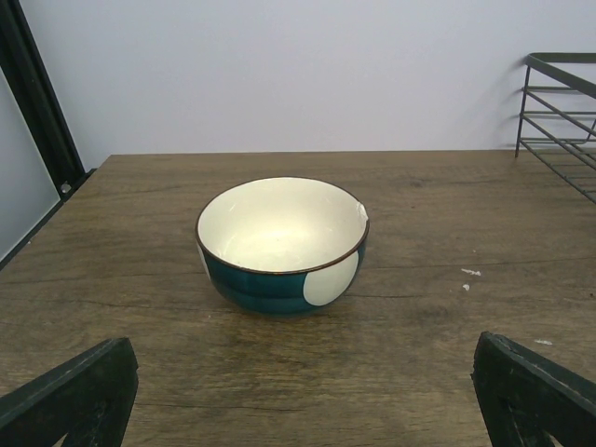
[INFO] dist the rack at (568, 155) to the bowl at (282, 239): 41.4 cm
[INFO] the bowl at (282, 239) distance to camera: 28.9 cm
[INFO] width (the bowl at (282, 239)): 10.1 cm
